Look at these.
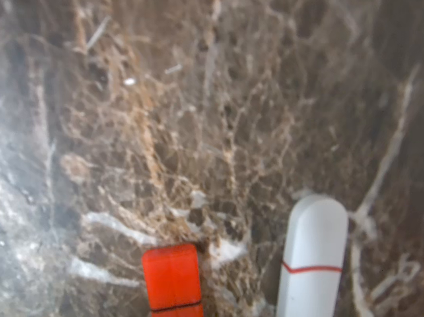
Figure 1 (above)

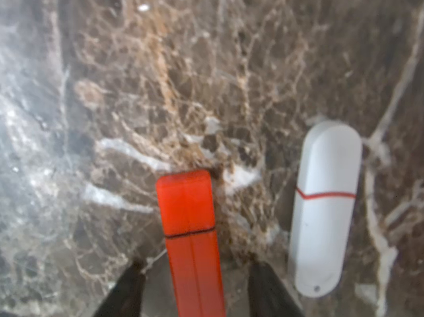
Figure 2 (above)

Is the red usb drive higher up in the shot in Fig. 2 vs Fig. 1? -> yes
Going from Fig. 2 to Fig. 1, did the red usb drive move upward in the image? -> no
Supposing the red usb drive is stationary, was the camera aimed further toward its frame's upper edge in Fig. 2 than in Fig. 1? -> no
